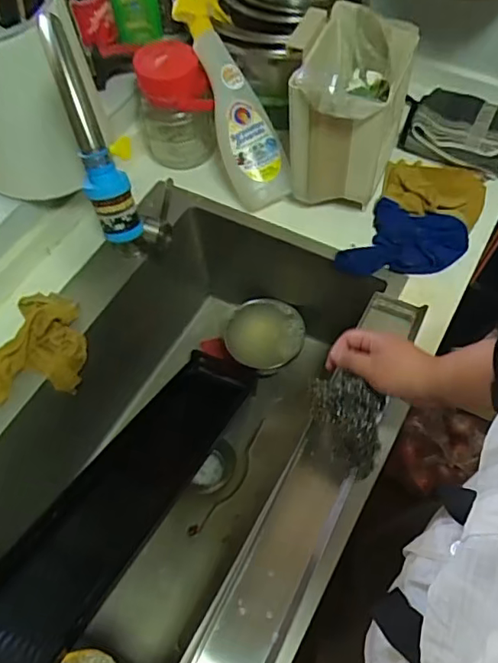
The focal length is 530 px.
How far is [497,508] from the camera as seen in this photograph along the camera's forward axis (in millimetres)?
254

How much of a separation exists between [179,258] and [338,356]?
45.1 cm

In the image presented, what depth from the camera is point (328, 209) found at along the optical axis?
2.944ft

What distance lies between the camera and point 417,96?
1.09m

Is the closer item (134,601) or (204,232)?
(134,601)

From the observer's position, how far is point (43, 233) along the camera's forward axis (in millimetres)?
811

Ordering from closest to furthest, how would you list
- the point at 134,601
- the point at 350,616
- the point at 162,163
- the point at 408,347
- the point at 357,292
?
the point at 408,347, the point at 134,601, the point at 350,616, the point at 162,163, the point at 357,292

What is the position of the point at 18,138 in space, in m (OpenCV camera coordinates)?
(-0.300, -0.246, 0.786)

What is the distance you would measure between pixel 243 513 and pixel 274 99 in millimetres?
668

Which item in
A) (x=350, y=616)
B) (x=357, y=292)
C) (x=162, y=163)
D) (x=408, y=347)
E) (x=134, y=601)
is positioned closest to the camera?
(x=408, y=347)

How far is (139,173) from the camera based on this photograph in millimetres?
958

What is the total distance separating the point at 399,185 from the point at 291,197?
0.623 ft

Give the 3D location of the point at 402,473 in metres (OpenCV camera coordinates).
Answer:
(0.419, 0.386, 1.375)

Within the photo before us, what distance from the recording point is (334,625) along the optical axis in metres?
0.82

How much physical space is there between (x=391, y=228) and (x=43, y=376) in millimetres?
558

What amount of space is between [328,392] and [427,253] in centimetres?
34.4

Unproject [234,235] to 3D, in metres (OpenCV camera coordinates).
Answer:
(-0.023, -0.159, 0.968)

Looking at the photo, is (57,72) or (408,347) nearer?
(57,72)

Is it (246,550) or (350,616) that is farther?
(350,616)

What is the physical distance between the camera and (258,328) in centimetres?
94.2

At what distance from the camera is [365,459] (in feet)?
1.92

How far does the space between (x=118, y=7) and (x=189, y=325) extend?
1.588 ft

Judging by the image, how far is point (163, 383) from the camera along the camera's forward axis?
1.00 meters
